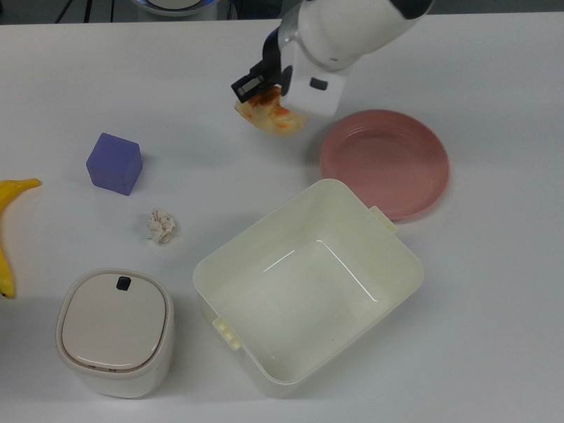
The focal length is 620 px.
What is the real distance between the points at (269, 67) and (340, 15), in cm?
16.1
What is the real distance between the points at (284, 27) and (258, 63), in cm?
10.4
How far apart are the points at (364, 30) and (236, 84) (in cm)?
22.4
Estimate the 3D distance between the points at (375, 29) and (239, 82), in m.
0.23
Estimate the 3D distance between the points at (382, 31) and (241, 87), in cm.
23.4
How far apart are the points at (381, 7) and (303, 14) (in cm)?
11.3
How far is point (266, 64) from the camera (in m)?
0.74
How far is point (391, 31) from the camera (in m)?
0.58
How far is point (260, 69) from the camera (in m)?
0.76
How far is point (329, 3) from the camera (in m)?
0.60
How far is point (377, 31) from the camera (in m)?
0.58
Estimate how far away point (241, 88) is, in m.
0.78
